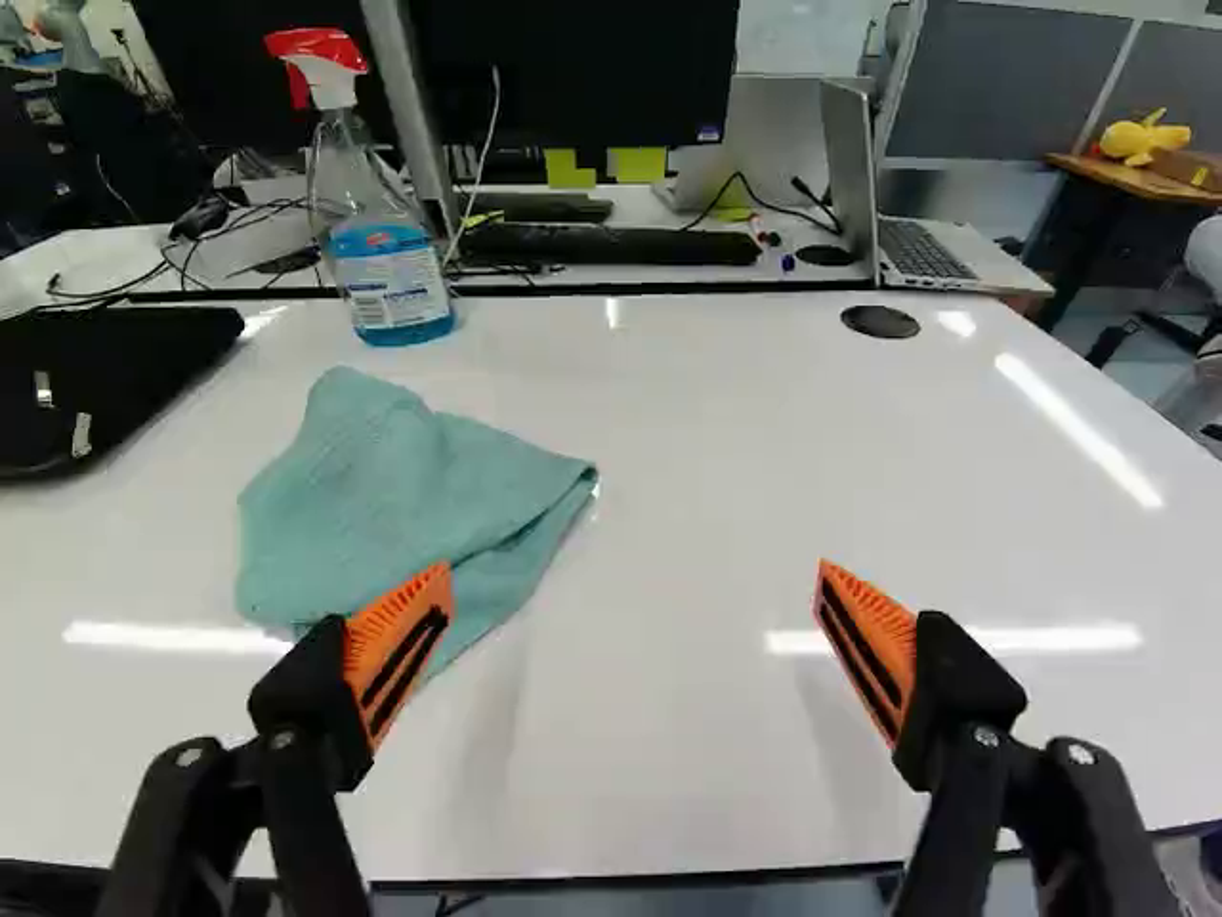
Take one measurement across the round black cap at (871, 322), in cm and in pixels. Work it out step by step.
Real size ~ 8.9 cm
Edge pixels: (842, 322), (917, 322)
Size in the image = 917 - 842 = 75 px
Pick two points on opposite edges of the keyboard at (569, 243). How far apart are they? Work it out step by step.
Real size ~ 43.7 cm
Edge pixels: (461, 242), (757, 245)
Size in the image = sqrt((757 - 461)**2 + (245 - 242)**2) = 296 px
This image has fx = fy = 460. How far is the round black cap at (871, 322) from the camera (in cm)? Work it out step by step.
Depth = focal length * real size / size in the image = 460 * 8.9 / 75 = 54.6 cm
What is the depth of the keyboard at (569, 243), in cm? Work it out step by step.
Depth = focal length * real size / size in the image = 460 * 43.7 / 296 = 67.9 cm
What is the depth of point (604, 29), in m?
0.540
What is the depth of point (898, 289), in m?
0.625
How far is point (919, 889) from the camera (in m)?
0.077
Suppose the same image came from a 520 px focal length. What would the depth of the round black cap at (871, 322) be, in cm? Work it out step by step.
Depth = focal length * real size / size in the image = 520 * 8.9 / 75 = 61.7 cm
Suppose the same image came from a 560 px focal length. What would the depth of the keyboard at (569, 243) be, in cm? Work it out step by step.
Depth = focal length * real size / size in the image = 560 * 43.7 / 296 = 82.7 cm
